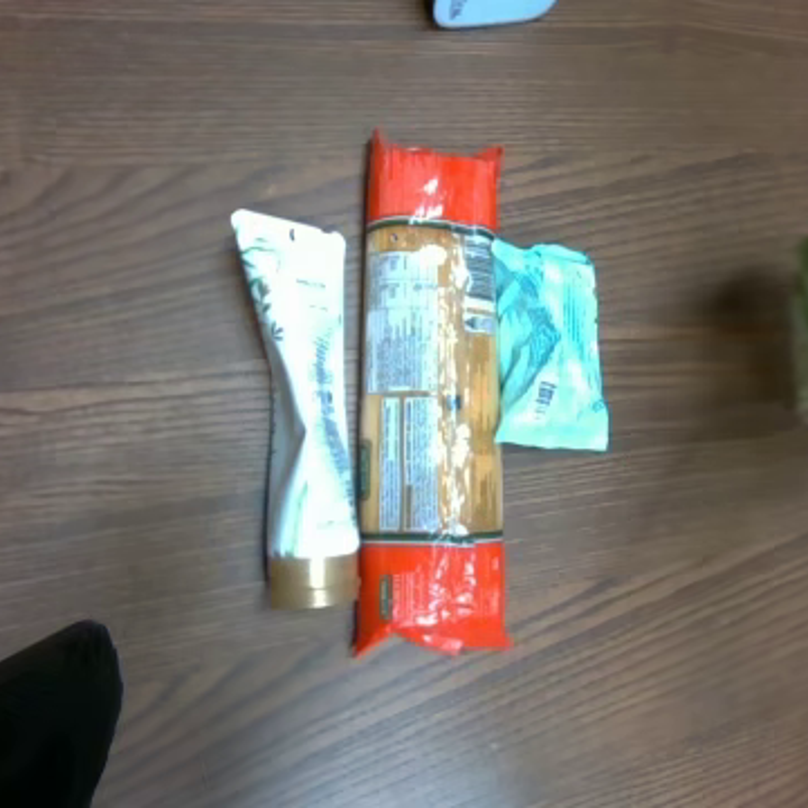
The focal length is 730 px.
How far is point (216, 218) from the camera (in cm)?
42.4
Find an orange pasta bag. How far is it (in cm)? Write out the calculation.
Location: (429, 456)
Opposite edges: (432, 151), (432, 647)
Apparent span = 647 - 151 = 496 px
True span ≈ 28.6 cm
Distance from the camera = focal length · true span / apparent span = 730 · 28.6 / 496 = 42.1 cm
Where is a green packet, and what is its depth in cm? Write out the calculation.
Location: (548, 362)
Opposite edges: (549, 245), (552, 447)
Apparent span = √((552 - 549)² + (447 - 245)²) = 202 px
True span ≈ 12.3 cm
Distance from the camera = focal length · true span / apparent span = 730 · 12.3 / 202 = 44.5 cm
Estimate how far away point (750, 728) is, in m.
0.485
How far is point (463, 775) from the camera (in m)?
0.426
